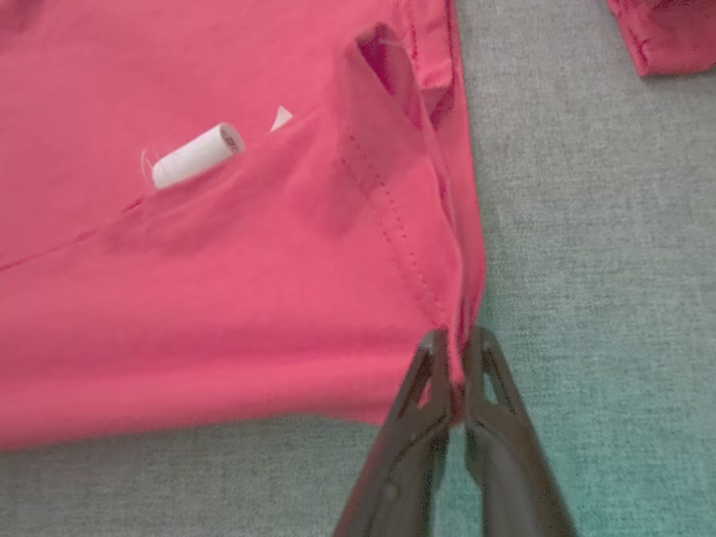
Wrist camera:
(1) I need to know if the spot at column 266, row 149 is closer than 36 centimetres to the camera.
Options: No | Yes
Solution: Yes
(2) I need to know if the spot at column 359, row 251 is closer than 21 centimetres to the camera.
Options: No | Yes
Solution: Yes
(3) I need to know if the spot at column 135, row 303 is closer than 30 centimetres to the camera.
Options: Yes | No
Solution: Yes
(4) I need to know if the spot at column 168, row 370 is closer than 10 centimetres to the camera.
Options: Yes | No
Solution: No
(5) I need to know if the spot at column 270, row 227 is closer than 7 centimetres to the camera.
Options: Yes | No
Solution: No
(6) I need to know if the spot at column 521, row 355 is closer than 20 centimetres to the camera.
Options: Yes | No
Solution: Yes
